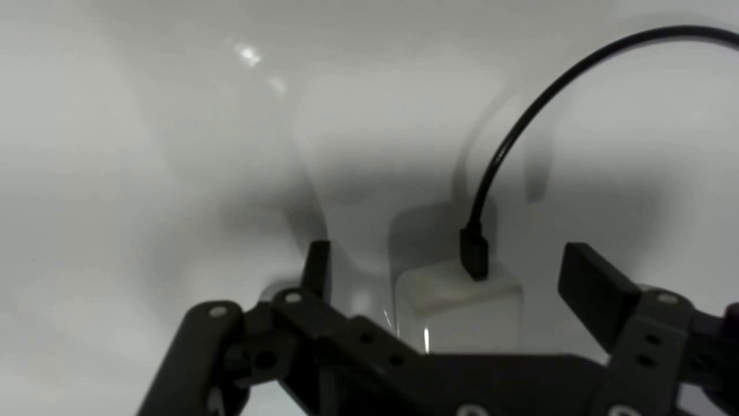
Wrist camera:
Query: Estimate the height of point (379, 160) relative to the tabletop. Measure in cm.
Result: 0.0 cm
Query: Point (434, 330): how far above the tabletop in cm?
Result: 3.0 cm
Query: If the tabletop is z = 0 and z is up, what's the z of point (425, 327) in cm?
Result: 3.0 cm
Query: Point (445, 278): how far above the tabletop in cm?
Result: 1.5 cm
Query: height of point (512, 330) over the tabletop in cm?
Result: 3.0 cm
